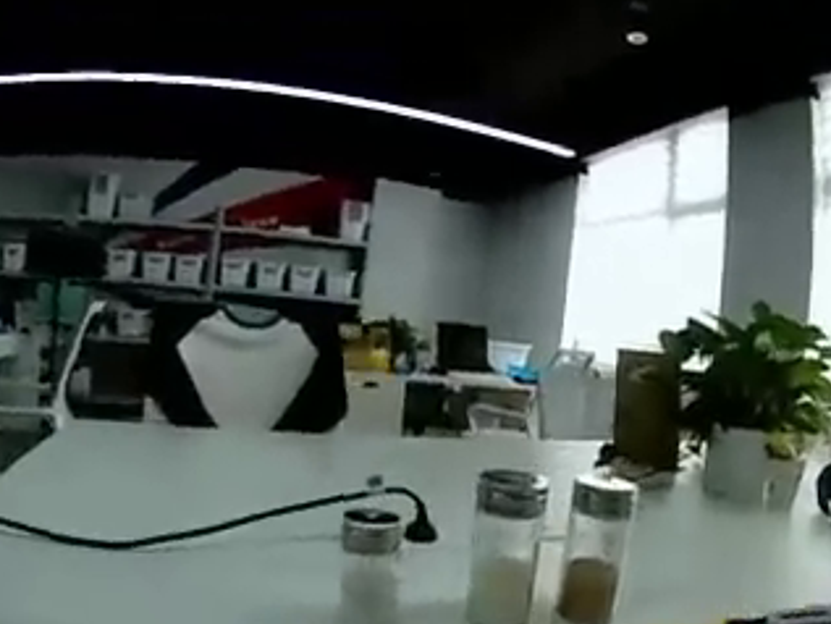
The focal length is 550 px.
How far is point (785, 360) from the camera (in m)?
0.90
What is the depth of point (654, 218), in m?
3.58
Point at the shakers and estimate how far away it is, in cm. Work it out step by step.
Pixel: (504, 551)
Edges: (473, 547), (536, 553)
Size in the image = √((536 − 473)² + (553 − 547)²) = 63 px
Actual size ≈ 4.8 cm
Distance from the camera = focal length × actual size ÷ size in the image = 550 × 4.8 ÷ 63 = 41.9 cm
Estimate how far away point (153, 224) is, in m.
4.27
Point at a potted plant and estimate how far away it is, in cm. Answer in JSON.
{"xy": [756, 389], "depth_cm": 90.1}
